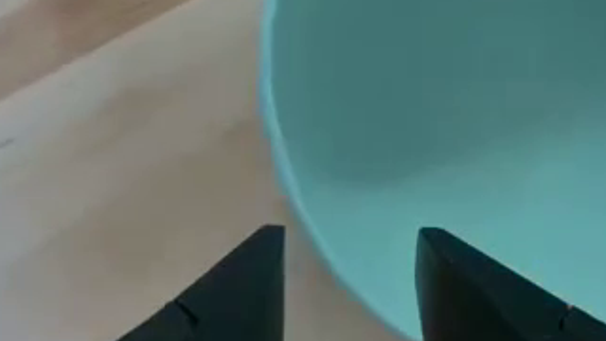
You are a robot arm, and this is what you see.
<question>Where does the green bowl at x=542, y=63 sit, left or right, with respect to the gripper? Use a full sentence.</question>
<answer>With respect to the fingers, the green bowl at x=542, y=63 is located on the right.</answer>
<question>Looking through the wrist camera, do I go up or down to face the green bowl at x=542, y=63 head-on? Use a full sentence.</question>
<answer>In this camera frame, the fingers aim at the green bowl at x=542, y=63 once they move up.</answer>
<question>how far forward must the claw go to be level with the green bowl at x=542, y=63
Report lengths in centimeters. A rough figure will do. Use a full sentence.</question>
<answer>To be level with the green bowl at x=542, y=63, the gripper must still advance 12cm.</answer>
